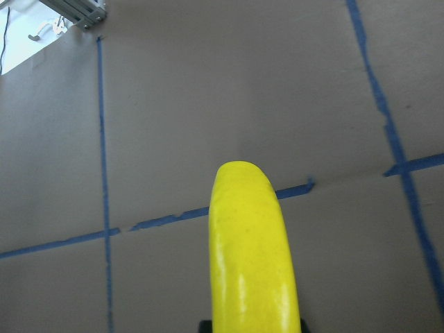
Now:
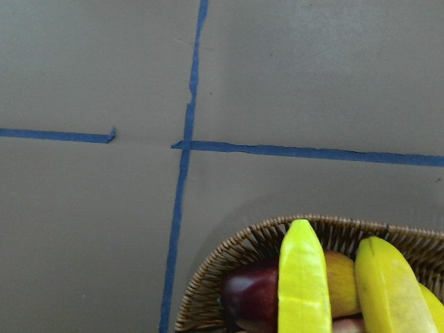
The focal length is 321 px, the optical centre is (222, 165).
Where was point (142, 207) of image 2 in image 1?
[377, 250]
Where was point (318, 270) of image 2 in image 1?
out of view
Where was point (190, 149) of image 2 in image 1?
[410, 171]
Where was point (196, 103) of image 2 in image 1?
[395, 121]
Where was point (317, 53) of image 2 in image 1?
out of view
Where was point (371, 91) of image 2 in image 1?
out of view
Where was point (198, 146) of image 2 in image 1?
[419, 164]
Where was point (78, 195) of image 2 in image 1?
[295, 258]
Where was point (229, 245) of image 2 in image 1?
out of view
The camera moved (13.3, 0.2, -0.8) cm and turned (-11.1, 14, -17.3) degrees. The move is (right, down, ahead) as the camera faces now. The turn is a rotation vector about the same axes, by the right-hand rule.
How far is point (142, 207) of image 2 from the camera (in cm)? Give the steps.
In image 1: (377, 250)
Lens distortion: small
Without the rotation = (377, 250) rotated by (11.1, -14, 17.3) degrees = (267, 209)
Shift in x = 267 - 142 = 125 px
Pixels from centre = 267 - 222 = 45 px
Depth = (focal length * move right - pixels from centre * move ahead) / shift = (321 * 13.3 - 45 * (-0.8)) / 125 = (4269.3 - (-36)) / 125 = 4305.3 / 125 = 34.4 cm
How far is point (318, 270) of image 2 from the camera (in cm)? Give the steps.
In image 1: out of view, so can't triangulate
Depth: about 22.0 cm
